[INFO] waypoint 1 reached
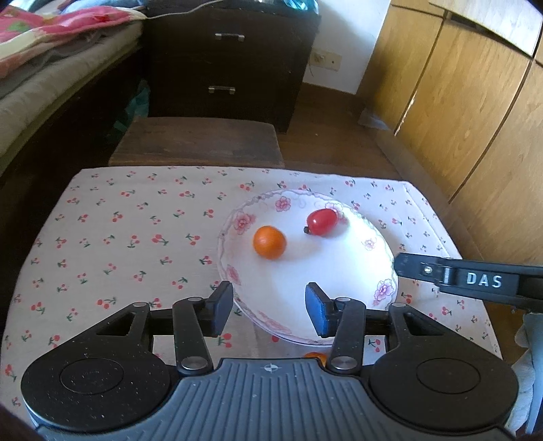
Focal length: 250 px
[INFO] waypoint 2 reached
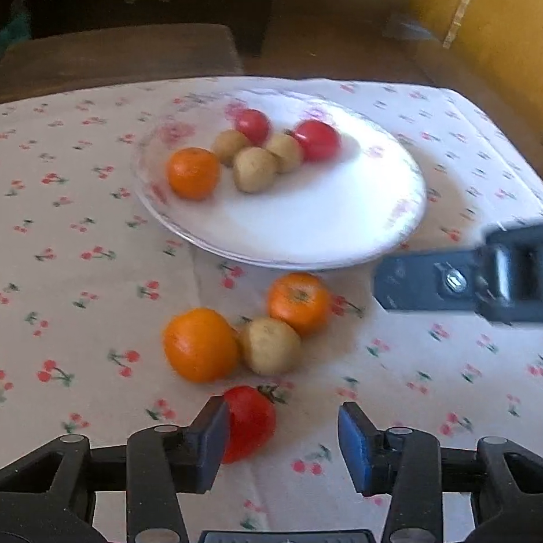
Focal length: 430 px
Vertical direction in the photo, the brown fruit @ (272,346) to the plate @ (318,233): up.
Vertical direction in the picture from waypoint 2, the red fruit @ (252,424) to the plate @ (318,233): up.
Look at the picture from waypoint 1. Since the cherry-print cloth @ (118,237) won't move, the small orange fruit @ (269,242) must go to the left in the image to meet it.
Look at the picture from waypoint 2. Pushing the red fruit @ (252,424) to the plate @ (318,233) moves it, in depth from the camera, farther
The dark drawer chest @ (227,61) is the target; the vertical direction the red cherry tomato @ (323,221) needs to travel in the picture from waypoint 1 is up.
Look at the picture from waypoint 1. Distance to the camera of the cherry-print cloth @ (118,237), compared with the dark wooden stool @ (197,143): closer.
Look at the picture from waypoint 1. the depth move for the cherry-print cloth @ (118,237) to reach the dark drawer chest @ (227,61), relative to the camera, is farther
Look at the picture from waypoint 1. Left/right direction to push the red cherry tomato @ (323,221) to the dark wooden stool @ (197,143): left.
